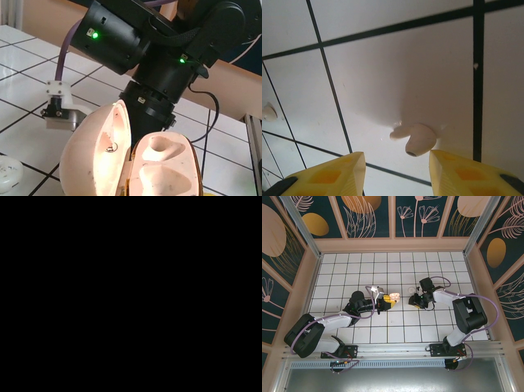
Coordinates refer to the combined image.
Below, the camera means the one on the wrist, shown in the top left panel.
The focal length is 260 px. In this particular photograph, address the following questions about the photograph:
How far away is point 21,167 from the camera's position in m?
0.314

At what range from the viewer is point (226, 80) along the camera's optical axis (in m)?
0.667

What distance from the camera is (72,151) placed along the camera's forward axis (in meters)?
0.067

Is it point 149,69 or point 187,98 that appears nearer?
point 149,69

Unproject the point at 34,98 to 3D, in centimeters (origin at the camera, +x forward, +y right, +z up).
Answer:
(47.7, -17.1, -0.1)

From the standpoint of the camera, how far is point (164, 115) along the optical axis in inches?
10.11

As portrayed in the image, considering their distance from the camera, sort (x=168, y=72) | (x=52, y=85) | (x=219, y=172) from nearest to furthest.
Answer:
(x=168, y=72) < (x=52, y=85) < (x=219, y=172)

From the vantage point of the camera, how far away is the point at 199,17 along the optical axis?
218 mm

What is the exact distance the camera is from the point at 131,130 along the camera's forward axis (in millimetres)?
253

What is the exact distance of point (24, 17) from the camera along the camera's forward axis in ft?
2.615

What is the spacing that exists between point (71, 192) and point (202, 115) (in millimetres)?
561

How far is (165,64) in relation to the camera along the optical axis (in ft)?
0.821

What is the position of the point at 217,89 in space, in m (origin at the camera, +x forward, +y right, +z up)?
(0.682, 0.237, 0.023)

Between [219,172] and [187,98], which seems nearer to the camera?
[219,172]

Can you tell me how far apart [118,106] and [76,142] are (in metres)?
0.026

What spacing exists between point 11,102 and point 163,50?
1.007ft

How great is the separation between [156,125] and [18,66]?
16.19 inches

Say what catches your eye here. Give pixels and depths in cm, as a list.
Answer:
- open charging case [162, 191]: 7.6 cm
